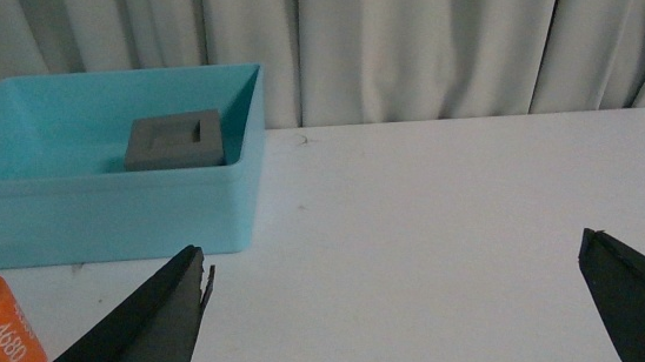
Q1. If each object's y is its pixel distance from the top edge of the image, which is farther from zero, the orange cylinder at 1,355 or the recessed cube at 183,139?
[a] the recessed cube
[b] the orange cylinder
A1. b

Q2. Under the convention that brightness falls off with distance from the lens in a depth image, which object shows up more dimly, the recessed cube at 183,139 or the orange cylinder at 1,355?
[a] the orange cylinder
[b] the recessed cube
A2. b

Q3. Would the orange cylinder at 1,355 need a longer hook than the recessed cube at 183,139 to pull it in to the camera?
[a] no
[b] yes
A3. a

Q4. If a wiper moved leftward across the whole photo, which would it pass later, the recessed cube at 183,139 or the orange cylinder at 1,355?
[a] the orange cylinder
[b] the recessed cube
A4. a

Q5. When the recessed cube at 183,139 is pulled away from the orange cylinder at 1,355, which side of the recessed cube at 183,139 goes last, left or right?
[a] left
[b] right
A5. a

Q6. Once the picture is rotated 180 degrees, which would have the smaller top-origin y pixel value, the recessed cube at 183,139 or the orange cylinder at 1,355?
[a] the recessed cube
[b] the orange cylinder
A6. b

